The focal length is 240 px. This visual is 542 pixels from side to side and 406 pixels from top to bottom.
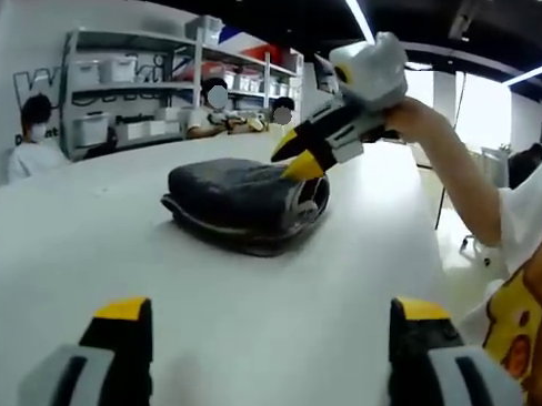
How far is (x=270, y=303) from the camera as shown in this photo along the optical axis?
7.25 inches

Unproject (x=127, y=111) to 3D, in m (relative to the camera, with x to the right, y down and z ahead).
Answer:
(-1.735, -1.068, 2.255)

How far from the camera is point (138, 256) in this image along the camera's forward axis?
0.749ft

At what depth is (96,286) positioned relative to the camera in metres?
0.171

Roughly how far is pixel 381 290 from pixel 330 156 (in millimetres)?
149

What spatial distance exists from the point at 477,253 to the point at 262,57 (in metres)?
4.967

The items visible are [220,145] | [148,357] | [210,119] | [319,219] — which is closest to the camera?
[148,357]

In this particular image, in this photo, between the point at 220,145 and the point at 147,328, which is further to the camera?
the point at 220,145

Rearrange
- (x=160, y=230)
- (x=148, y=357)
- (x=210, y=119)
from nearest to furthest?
1. (x=148, y=357)
2. (x=160, y=230)
3. (x=210, y=119)

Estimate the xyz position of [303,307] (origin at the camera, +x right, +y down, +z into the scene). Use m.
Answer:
(0.026, 0.087, 0.178)

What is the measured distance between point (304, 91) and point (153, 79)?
154.48 inches

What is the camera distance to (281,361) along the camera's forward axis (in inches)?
5.13

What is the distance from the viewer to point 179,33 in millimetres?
2504

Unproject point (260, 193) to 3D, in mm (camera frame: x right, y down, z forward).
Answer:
(-11, -10, 251)

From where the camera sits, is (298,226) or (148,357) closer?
(148,357)

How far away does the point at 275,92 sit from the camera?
4037 millimetres

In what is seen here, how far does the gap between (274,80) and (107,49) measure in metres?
3.400

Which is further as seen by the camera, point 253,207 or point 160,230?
point 160,230

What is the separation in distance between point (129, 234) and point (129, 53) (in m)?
2.913

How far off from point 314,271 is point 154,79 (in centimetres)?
318.3

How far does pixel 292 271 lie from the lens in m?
0.226

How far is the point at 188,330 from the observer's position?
0.150 metres

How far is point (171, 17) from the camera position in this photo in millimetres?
2276
